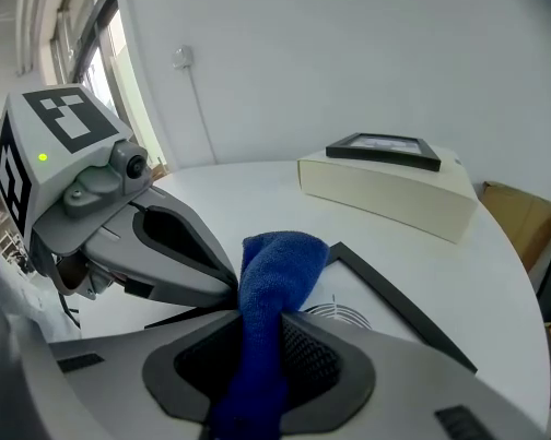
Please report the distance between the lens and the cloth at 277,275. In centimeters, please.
10.8

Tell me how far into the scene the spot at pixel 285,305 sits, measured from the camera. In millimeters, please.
102

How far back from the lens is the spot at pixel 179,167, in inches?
32.6

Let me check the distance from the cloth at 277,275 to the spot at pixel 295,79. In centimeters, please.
55.2

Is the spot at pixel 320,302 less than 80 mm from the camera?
no

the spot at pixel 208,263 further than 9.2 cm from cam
yes

